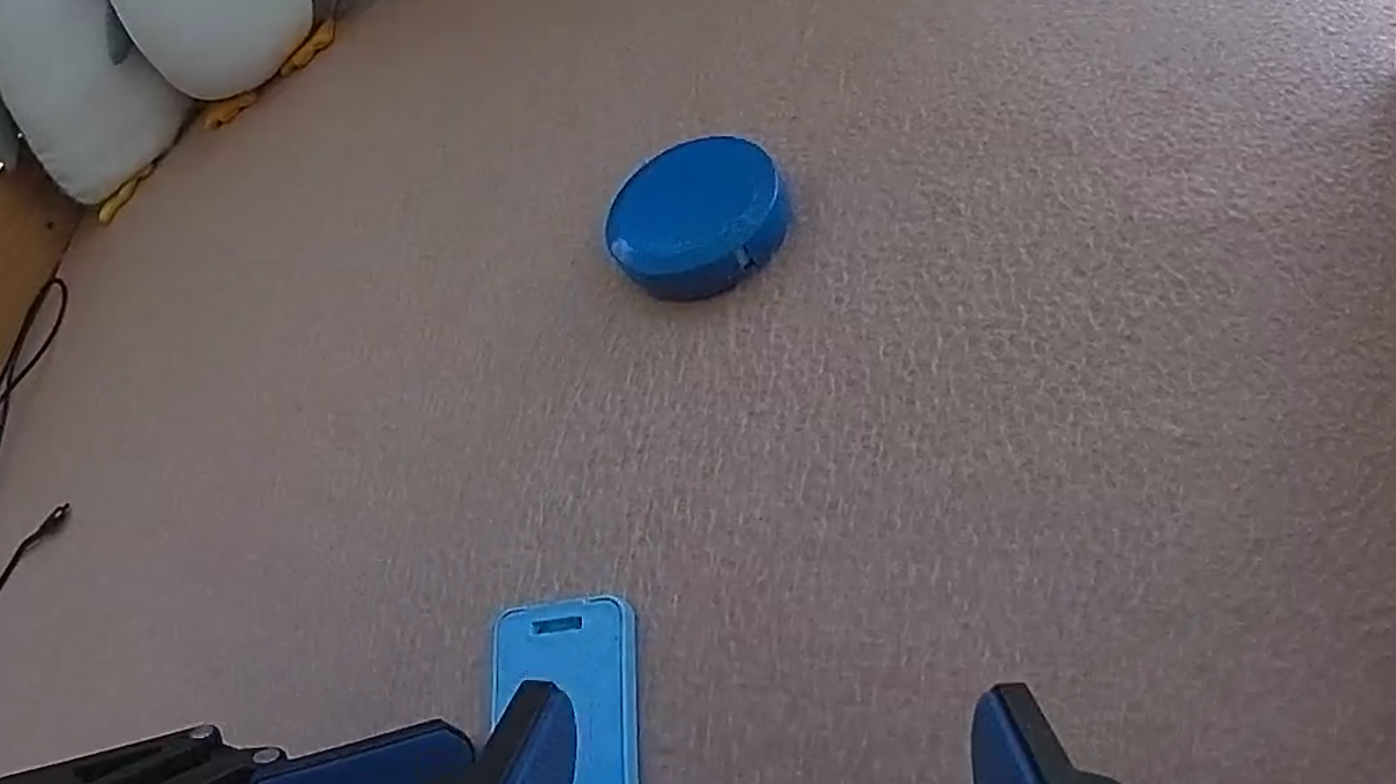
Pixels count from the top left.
[INFO] the round case at <700, 213> width: 49 millimeters
[INFO] camera range to the round case at <700, 213>: 208 millimeters
